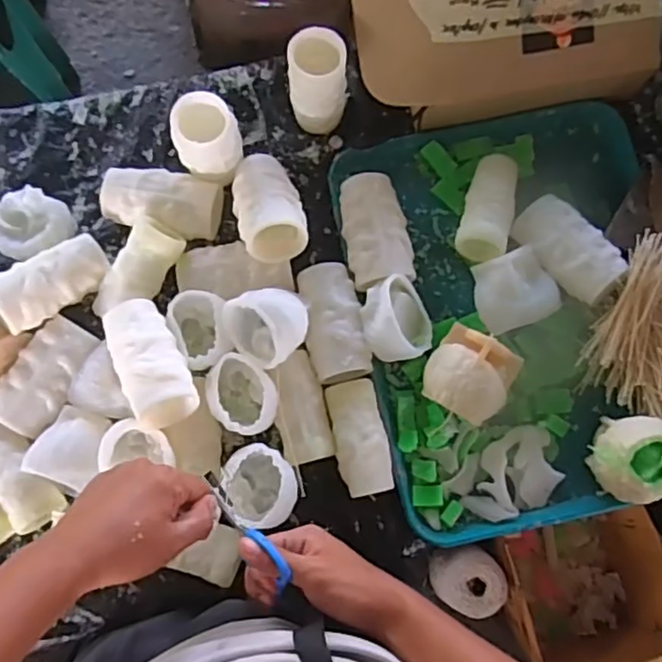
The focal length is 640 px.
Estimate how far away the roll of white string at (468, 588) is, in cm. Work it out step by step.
Endpoints: (429, 583), (507, 583)
Actual span ≈ 14.6 cm
Span in pixels = 507 - 429 = 78 px
Distance = focal length × actual span / span in pixels = 640 × 14.6 / 78 = 119.8 cm
